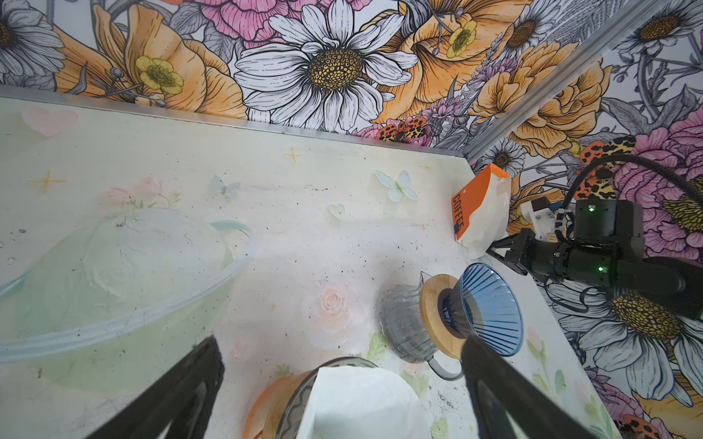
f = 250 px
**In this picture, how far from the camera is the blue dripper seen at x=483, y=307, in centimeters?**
32.9

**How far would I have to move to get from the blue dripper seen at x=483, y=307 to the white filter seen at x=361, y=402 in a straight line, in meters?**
0.226

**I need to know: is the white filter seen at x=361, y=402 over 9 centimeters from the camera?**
Yes

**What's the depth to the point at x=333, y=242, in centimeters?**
43.2

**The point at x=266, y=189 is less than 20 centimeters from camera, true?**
No

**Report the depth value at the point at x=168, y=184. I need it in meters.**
0.360

